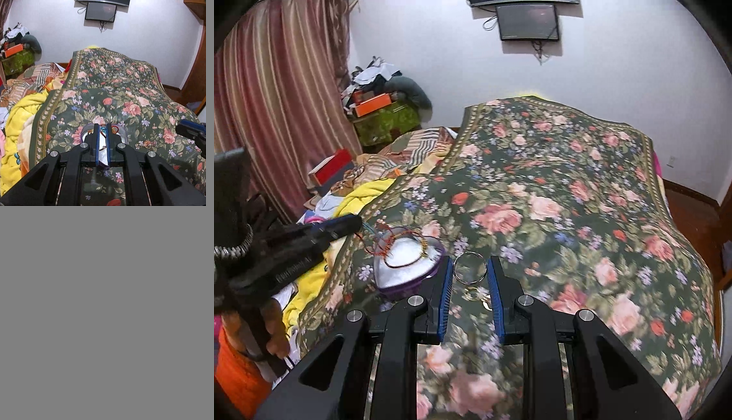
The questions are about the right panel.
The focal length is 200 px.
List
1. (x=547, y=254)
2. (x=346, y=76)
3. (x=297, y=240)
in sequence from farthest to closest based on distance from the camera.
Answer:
(x=346, y=76)
(x=547, y=254)
(x=297, y=240)

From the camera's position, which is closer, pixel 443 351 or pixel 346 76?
pixel 443 351

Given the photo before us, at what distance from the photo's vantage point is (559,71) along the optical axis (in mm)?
984

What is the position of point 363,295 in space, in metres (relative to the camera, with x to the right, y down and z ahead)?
(-0.140, 0.111, 0.230)

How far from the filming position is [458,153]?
571mm

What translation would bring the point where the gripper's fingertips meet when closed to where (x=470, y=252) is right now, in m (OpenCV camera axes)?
(0.005, 0.016, 0.138)

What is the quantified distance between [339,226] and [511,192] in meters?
0.251

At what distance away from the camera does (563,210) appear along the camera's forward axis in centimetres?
28.0

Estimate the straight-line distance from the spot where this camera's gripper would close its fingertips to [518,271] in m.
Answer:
0.124

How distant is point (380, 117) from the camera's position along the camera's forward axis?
1.305 metres

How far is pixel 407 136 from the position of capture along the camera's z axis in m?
1.118

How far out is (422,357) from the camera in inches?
6.79

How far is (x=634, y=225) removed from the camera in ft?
0.833

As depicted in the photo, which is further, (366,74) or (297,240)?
(366,74)

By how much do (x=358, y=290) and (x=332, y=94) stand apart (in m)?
1.841

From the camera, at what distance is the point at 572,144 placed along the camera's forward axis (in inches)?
20.98

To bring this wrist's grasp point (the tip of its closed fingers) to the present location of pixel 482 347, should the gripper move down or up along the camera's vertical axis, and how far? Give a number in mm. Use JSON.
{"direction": "down", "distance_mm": 106}

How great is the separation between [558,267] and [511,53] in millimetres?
1440

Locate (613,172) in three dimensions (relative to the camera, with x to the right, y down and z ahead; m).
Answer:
(0.453, -0.128, 0.486)

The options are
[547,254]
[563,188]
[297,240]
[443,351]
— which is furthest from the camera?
[563,188]

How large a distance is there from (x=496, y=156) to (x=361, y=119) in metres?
1.361

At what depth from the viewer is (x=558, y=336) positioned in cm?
6.1

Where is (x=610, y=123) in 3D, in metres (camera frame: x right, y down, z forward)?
(0.563, -0.354, 0.570)

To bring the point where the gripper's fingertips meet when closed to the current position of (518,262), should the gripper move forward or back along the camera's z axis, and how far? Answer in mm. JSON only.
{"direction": "forward", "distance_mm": 107}

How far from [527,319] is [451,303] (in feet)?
0.559

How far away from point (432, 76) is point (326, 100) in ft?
3.159

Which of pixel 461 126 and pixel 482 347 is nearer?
pixel 482 347
